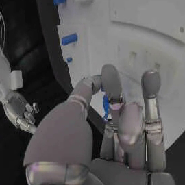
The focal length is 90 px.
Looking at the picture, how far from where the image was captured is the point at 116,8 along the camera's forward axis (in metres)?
0.12

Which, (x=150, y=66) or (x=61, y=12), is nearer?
(x=150, y=66)

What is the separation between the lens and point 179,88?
3.55 inches

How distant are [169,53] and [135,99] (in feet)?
0.28

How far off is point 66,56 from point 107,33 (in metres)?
0.19

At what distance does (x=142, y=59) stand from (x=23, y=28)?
1106mm

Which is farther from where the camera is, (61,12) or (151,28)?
(61,12)

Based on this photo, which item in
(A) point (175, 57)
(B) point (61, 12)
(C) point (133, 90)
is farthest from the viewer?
(B) point (61, 12)

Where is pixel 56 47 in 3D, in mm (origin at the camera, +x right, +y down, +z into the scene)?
(-158, -161, 389)

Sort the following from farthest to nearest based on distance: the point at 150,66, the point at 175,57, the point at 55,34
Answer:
1. the point at 55,34
2. the point at 150,66
3. the point at 175,57

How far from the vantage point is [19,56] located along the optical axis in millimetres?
887

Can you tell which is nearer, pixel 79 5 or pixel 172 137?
pixel 172 137

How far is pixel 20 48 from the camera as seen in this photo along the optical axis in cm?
84.9

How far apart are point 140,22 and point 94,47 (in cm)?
10.7

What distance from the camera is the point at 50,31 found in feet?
1.22

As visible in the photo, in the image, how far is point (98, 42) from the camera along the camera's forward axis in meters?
0.17

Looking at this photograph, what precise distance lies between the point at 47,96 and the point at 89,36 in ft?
3.56

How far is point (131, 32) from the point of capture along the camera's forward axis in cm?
11.8

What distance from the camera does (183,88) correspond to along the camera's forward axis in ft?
0.28

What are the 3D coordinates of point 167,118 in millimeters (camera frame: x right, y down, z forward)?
(120, 31, 118)

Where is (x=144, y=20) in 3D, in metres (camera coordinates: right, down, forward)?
(0.061, -0.072, 0.094)

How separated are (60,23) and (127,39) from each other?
0.24 metres

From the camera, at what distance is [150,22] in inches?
3.46
